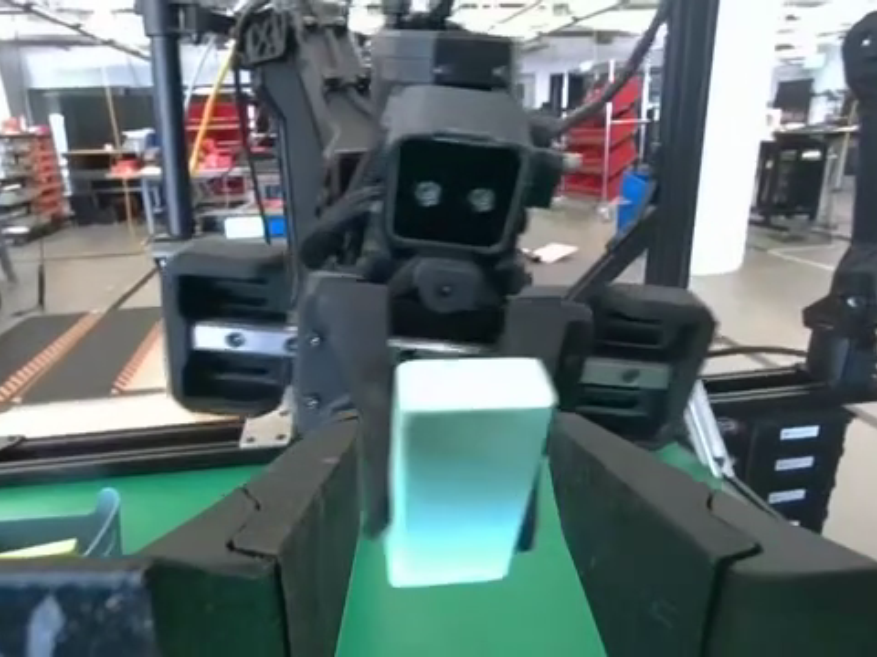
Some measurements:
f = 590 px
Operator: What's the actual width across the pale mint block (centimetres)? Just the number.
Robot: 2.9
Operator: How far away does the pale mint block sit from the point where this was shot (centimetres)? Just the number.
Robot: 11.0
